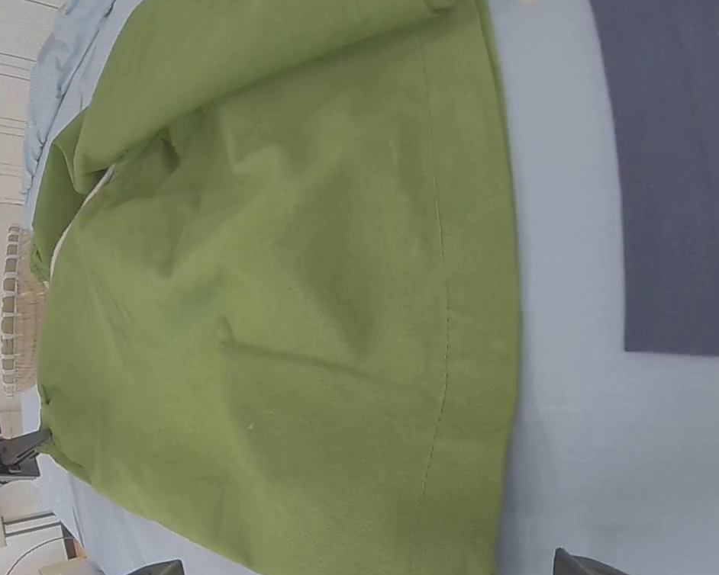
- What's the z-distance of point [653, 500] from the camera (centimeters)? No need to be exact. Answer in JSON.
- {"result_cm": 7}
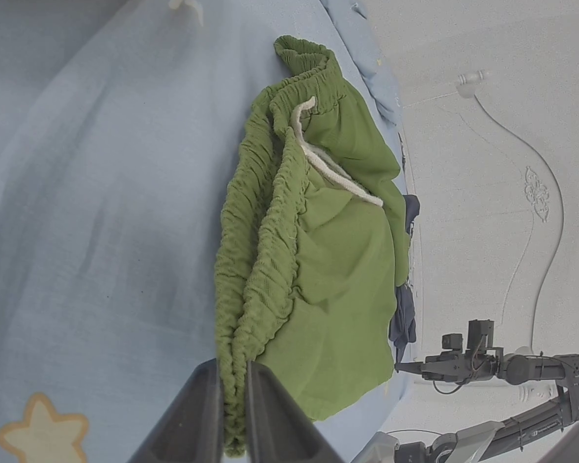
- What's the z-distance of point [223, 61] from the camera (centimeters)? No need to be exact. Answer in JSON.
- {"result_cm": 15}
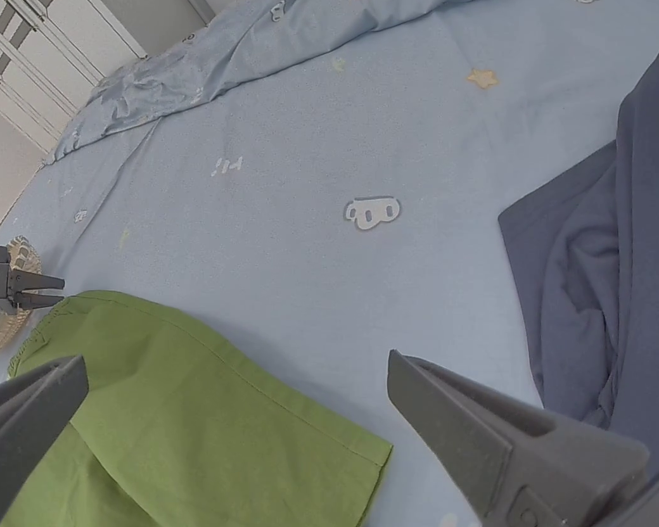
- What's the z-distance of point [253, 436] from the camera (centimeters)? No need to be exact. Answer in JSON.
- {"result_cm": 20}
